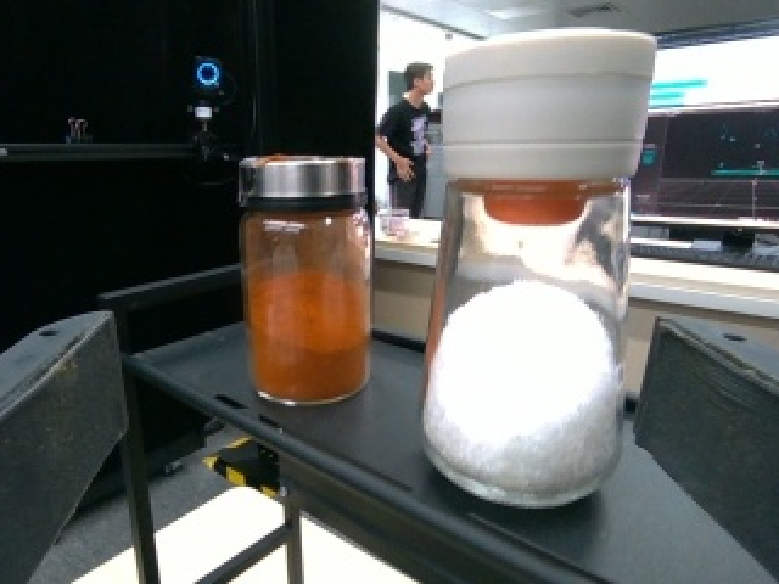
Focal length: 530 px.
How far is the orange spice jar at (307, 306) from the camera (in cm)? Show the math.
Actual size ≈ 9.7 cm
Endpoints: (303, 158), (310, 403)
Apparent size = √((310 - 303)² + (403 - 158)²) = 245 px
Distance = focal length · actual size / apparent size = 530 · 9.7 / 245 = 21.0 cm
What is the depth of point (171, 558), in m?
0.56
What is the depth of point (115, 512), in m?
1.50
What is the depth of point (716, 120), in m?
1.50
